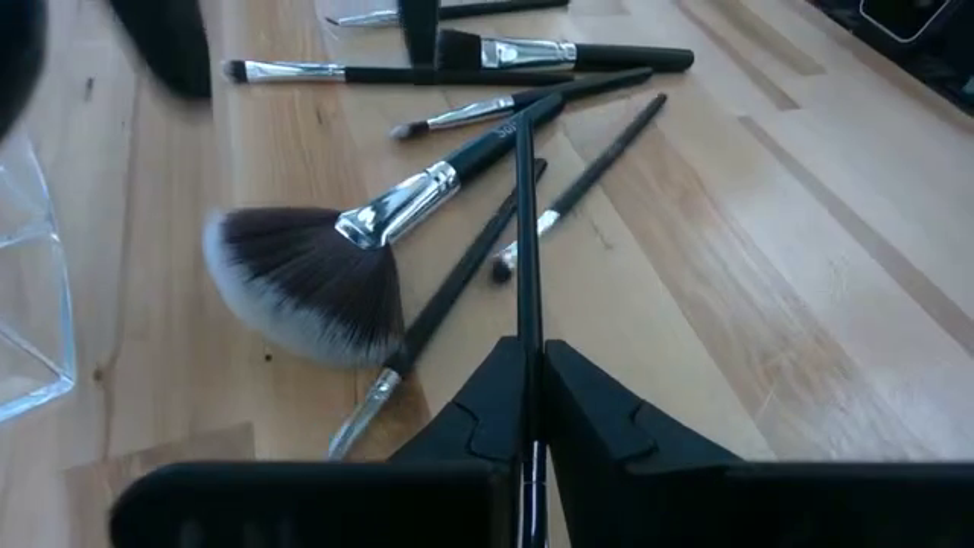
Of the two, the silver ferrule seen at x=373, y=226 and the black-handled brush seen at x=589, y=86, the farther is the black-handled brush.
In this image, the depth of the thin brush seen at x=506, y=259 is roughly 16 cm.
